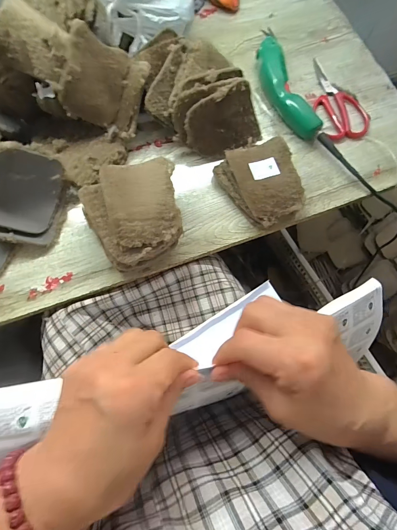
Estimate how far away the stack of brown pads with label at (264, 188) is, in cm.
46.6
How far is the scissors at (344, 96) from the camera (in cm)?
54.3
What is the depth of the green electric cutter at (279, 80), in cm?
53.6
